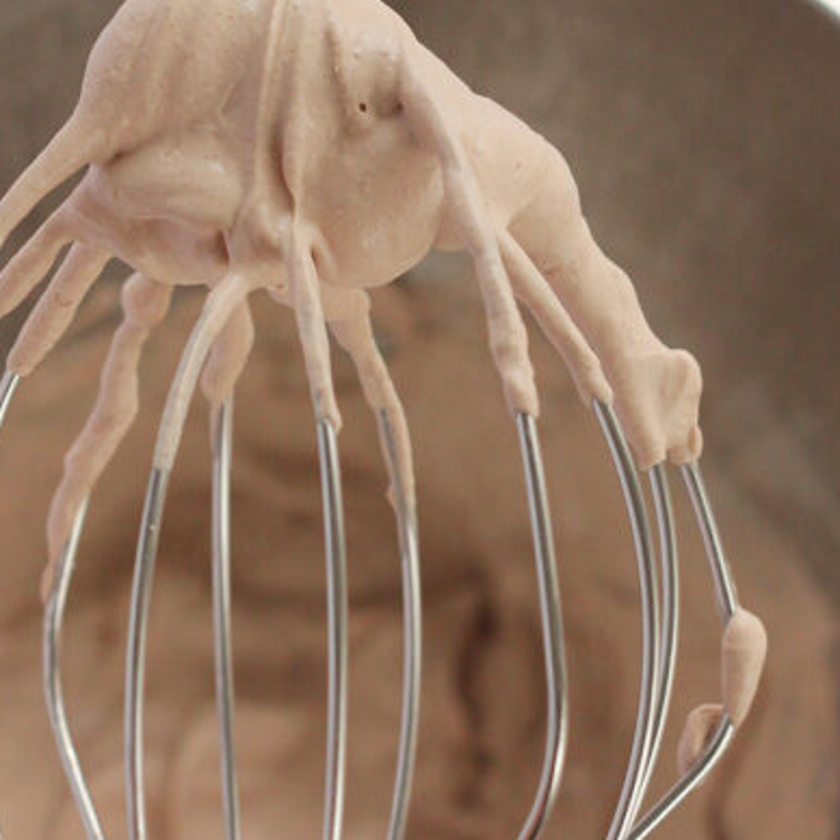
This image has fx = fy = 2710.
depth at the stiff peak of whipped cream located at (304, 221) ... 30 cm.
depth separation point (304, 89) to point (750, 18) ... 15 cm.
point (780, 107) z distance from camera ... 45 cm.
